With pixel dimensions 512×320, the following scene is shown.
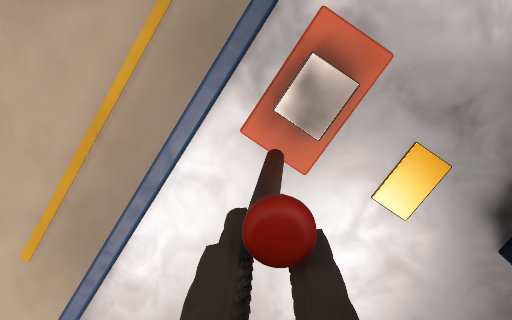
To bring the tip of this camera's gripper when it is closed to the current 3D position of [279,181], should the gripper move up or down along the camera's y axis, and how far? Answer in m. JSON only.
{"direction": "up", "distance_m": 0.022}

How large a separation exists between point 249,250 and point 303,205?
24 millimetres

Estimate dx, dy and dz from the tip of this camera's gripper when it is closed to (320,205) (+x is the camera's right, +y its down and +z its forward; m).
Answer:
(0.069, 0.018, 0.232)

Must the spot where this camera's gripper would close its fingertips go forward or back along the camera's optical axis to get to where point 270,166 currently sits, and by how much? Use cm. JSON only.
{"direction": "forward", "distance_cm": 5.1}

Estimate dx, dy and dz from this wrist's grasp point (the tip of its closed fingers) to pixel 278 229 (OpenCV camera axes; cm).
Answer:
(0.1, -1.2, -8.0)

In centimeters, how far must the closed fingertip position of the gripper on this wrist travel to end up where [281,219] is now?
8.3

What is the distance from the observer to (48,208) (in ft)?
4.701

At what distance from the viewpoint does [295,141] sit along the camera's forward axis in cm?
36.2

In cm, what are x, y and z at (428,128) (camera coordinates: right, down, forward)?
(18.8, -3.4, 40.4)

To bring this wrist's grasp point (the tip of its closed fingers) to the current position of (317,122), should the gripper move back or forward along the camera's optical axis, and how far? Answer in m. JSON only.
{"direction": "forward", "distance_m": 0.116}

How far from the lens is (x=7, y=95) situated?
53.15 inches

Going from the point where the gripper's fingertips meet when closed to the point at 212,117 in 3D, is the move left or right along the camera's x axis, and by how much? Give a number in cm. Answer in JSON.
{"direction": "left", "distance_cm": 5.6}

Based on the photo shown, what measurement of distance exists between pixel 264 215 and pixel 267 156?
0.564ft

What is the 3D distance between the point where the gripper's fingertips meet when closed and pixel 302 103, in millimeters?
145

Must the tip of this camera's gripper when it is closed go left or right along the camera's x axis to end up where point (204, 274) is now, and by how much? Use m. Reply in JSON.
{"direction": "left", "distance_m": 0.025}

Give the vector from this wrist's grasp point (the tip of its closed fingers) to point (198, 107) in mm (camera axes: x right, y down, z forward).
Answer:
(-69, -93, 201)

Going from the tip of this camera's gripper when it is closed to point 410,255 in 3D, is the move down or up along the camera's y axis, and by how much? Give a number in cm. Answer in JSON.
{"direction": "down", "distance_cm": 7.7}

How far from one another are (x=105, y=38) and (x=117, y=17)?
83 mm

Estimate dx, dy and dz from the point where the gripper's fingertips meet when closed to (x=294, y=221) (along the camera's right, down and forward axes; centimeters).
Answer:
(0.6, -1.5, -8.2)

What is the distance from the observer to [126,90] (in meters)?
1.301
